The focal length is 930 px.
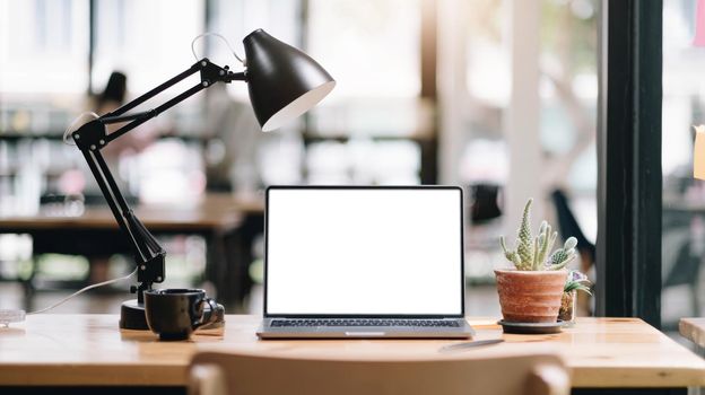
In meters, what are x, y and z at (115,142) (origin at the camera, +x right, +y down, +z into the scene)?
(-1.53, -0.35, 5.99)

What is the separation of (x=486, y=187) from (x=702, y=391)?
16.8 ft

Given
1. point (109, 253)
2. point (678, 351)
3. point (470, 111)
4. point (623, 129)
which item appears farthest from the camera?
point (470, 111)

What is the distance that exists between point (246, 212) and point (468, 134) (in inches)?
79.5

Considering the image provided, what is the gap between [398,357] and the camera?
1099 mm

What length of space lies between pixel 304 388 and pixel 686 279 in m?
1.64

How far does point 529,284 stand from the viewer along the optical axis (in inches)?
69.4

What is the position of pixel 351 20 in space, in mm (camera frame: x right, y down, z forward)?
(-5, -1500, 7848)

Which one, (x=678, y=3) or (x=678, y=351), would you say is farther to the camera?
(x=678, y=3)

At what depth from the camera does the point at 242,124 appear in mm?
7238

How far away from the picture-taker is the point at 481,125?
299 inches

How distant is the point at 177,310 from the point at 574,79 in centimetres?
614

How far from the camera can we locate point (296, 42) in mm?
7832

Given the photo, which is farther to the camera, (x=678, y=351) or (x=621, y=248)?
(x=621, y=248)

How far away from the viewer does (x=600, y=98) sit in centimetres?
233

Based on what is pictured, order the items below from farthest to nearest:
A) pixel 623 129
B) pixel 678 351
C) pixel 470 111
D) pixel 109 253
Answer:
pixel 470 111 → pixel 109 253 → pixel 623 129 → pixel 678 351

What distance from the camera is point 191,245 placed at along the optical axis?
7477mm

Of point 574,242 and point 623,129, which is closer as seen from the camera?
point 574,242

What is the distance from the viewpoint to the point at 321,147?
7773mm

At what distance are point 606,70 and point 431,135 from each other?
5.44 meters

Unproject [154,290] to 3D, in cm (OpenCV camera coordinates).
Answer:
(-37, 17, 173)

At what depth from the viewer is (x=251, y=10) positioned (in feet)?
25.6

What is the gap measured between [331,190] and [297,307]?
0.25 meters
